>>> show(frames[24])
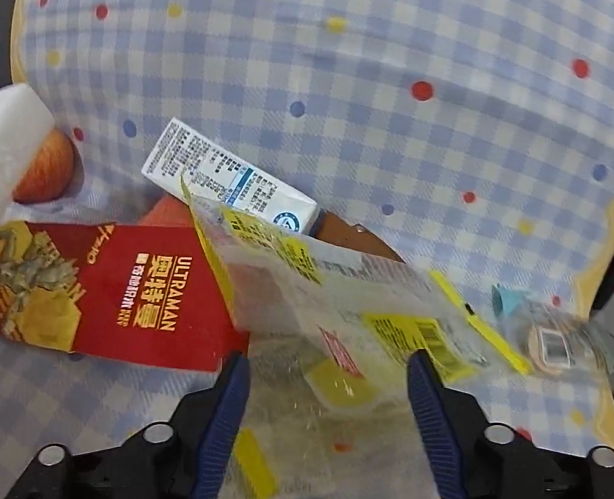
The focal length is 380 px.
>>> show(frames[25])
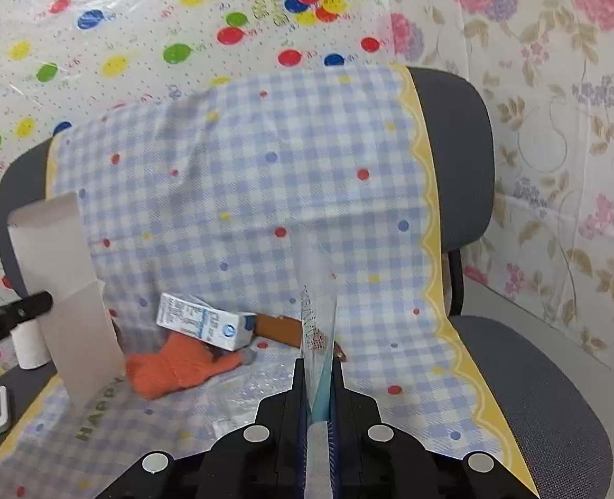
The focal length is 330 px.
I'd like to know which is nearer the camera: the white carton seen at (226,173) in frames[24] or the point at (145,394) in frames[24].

The point at (145,394) in frames[24].

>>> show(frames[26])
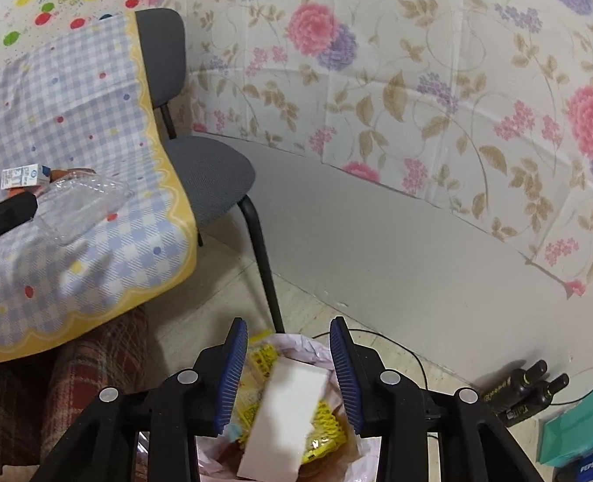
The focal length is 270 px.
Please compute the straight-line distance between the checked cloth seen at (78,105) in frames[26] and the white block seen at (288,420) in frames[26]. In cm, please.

Approximately 71.3 cm.

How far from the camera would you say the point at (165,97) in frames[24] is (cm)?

Approximately 24.6 cm.

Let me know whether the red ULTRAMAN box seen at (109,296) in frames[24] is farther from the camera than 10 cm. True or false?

True.

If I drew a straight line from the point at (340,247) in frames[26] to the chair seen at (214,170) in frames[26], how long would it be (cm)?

Approximately 36.4 cm.

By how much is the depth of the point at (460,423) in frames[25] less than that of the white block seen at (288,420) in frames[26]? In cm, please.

8.4 cm.

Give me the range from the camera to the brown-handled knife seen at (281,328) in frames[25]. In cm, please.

Approximately 41.3 cm.

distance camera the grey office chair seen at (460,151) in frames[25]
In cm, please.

Approximately 39.5 cm.

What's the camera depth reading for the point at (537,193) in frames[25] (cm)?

Approximately 41.5 cm.

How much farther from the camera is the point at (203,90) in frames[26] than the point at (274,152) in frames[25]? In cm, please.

21.6 cm.

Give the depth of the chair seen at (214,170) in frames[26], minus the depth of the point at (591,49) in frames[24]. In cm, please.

16.4 cm.

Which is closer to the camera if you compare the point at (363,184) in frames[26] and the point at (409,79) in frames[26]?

The point at (409,79) in frames[26].

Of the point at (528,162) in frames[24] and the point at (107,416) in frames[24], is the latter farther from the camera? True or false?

False.

